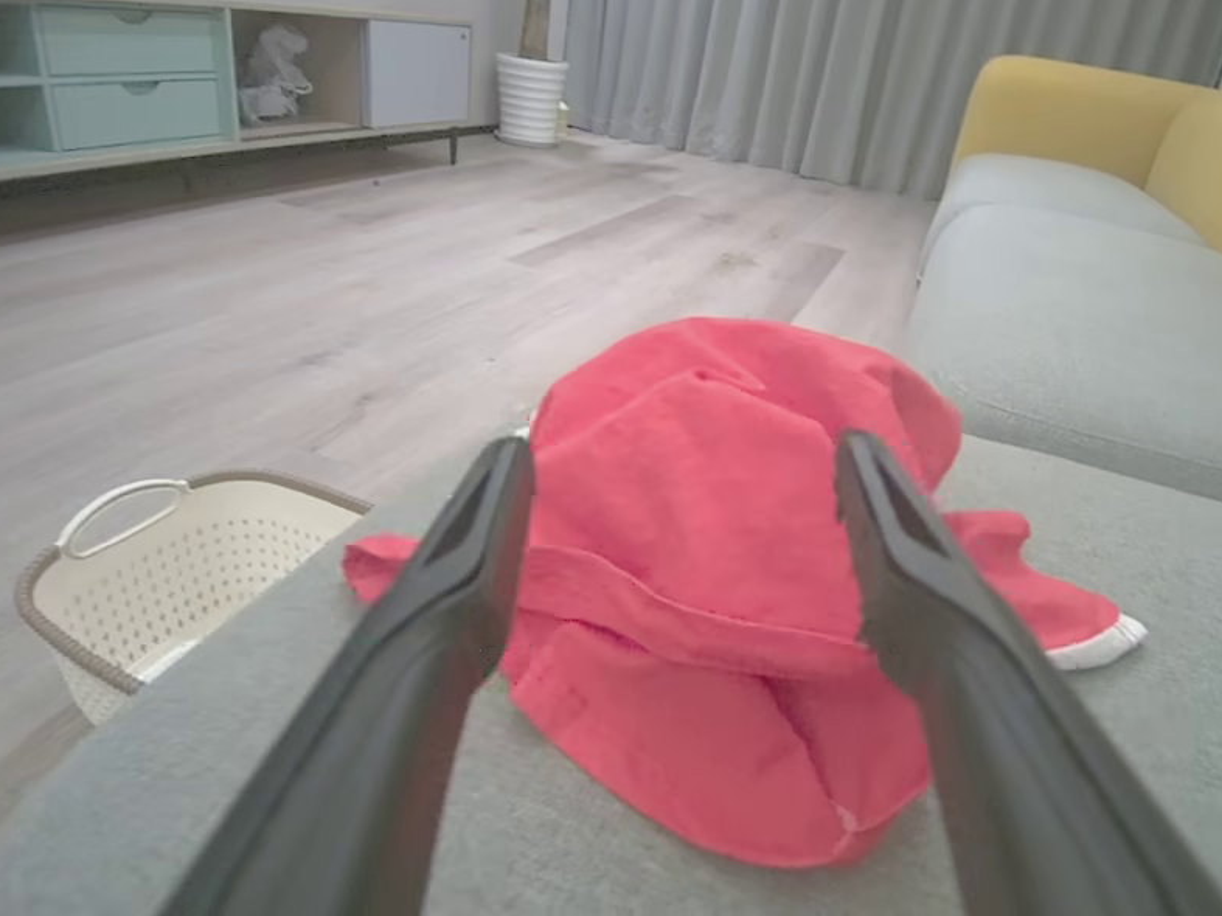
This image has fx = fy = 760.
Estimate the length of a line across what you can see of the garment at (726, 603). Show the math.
Physical size ~ 19.9 cm
Endpoints: (705, 846), (751, 321)
Size in pixels = sqrt((751 - 705)**2 + (846 - 321)**2) = 527 px
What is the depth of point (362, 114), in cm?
233.0
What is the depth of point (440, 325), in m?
1.476
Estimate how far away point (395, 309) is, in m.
1.503
